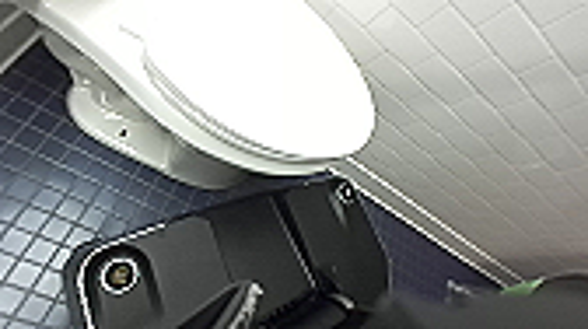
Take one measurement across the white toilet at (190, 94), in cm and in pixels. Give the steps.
Actual span ≈ 73.0 cm
Edge pixels: (71, 94), (369, 94)
Span in the image = 369 - 71 = 298 px
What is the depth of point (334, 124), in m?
0.61
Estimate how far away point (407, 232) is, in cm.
139.2
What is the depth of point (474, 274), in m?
1.57
